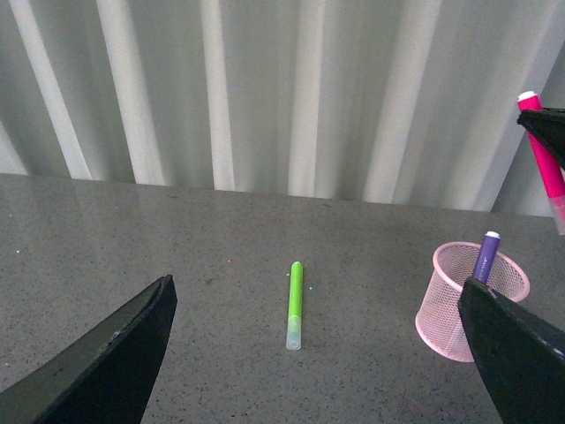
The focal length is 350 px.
- Judging by depth only, is the surface at [329, 402] nearer to the viewer than the surface at [312, 60]? (yes/no)
- Yes
- How far do you reckon the surface at [545, 335] is from the surface at [523, 177]? No need to be exact.
- 0.71m
- At what distance from the camera does the surface at [54, 55] appear? No need to be exact.
- 0.57m
- So which is further, the surface at [557, 253] or the surface at [191, 367]?
- The surface at [557, 253]
- Please tell me the depth of the surface at [523, 177] as seen from the camera. No need to be exact.
- 0.66m
- More than 0.037m between the camera and the surface at [545, 335]? (yes/no)
- Yes
- how far away is the surface at [329, 402] from the surface at [54, 55]
No need to be exact.
- 0.65m
